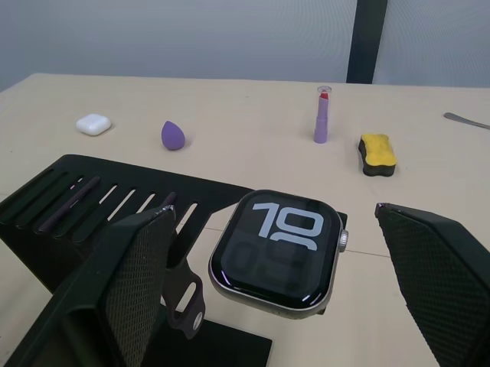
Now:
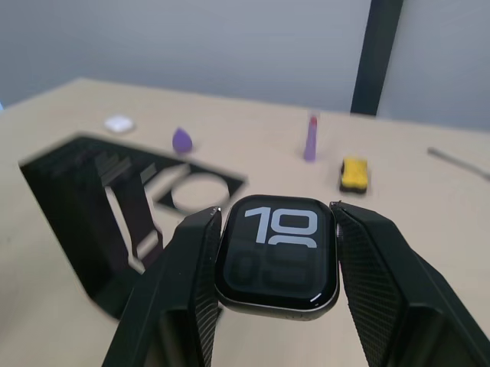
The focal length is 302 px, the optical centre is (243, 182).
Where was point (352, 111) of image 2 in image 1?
[348, 81]
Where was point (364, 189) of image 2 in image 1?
[392, 170]
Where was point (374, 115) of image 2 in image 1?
[371, 82]
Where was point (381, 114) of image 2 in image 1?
[378, 80]
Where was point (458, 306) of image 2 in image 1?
on the gripper
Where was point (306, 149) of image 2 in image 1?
[317, 129]
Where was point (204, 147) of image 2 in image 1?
[199, 139]
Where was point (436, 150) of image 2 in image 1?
[454, 114]
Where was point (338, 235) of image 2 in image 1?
on the gripper
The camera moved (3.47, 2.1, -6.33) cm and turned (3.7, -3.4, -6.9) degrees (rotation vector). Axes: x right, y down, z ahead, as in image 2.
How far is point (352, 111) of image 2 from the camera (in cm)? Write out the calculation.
In image 1: (348, 81)
Lens distortion: small
With the camera's turn undone = (348, 81) rotated by (-3.7, 3.4, 6.9) degrees = (377, 114)
Shift in x = 377 - 352 = 25 px
Pixels from centre = 377 - 243 = 134 px
Depth = (focal length × move right - pixels from centre × move ahead) / shift = (302 × 3.47 - 134 × (-6.33)) / 25 = (1047.94 - (-848.22)) / 25 = 1896.16 / 25 = 75.8 cm
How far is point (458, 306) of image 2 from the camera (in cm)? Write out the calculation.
In image 1: it moves with the camera, so can't triangulate
Depth ≈ 5.8 cm
